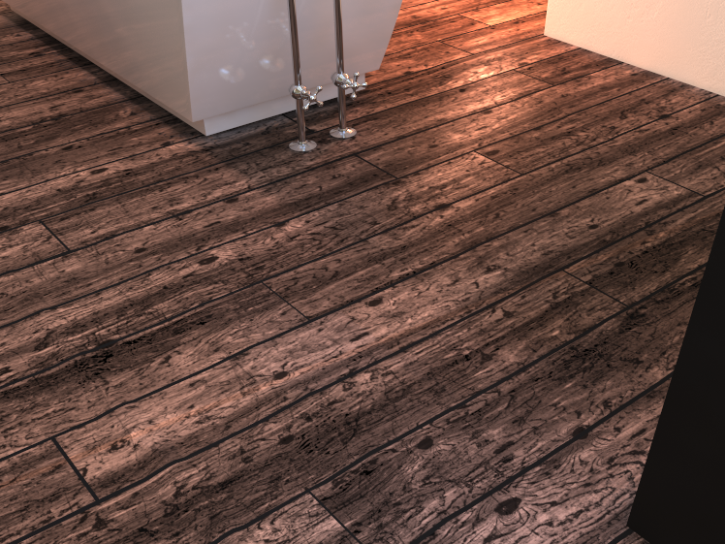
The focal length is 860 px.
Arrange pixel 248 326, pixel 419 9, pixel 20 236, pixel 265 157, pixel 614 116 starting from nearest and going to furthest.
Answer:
pixel 248 326
pixel 20 236
pixel 265 157
pixel 614 116
pixel 419 9

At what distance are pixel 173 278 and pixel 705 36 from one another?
205 centimetres

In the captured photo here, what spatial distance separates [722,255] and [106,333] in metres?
1.36

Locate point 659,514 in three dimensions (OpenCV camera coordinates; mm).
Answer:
(488, 398, 1385)

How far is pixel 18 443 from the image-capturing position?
65.7 inches

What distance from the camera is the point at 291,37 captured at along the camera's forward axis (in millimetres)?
2496

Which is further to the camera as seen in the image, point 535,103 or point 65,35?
point 65,35

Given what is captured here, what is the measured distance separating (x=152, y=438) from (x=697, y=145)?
191cm

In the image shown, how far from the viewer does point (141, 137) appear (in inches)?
110

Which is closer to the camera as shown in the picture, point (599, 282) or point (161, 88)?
point (599, 282)

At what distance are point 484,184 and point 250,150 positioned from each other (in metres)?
0.74

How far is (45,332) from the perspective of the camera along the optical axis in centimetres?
195

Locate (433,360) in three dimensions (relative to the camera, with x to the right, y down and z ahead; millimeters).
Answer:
(154, 190, 1841)

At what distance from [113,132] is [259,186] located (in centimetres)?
64

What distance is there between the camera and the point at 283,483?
1.57 metres

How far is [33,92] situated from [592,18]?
2.11 metres

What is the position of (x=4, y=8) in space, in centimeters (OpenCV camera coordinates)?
(-161, -119, 396)

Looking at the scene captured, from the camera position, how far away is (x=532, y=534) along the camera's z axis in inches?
57.6

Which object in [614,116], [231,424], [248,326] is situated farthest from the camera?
[614,116]

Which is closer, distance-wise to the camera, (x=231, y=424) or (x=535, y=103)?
(x=231, y=424)

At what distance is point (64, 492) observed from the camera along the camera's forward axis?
1.57 m

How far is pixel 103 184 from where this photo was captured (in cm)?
253

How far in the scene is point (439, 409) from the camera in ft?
5.63
